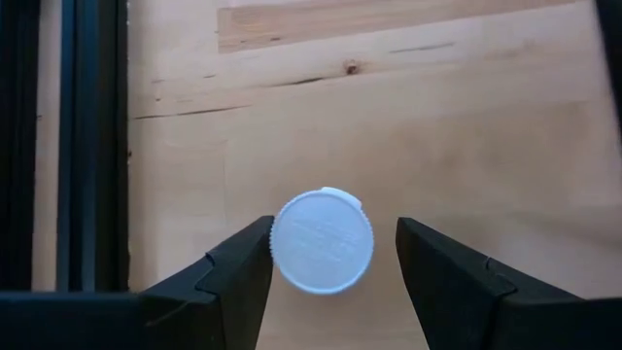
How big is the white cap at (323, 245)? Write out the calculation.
Real size ≈ 2.7 cm
Edges: (300, 194), (342, 288)
Size in pixels = √((342 − 300)² + (288 − 194)²) = 103 px
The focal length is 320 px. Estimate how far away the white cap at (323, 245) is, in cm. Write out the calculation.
Distance from the camera = focal length × real size ÷ size in pixels = 320 × 2.7 ÷ 103 = 8.4 cm
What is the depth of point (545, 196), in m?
0.135
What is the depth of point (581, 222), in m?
0.131
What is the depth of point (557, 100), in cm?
13.8
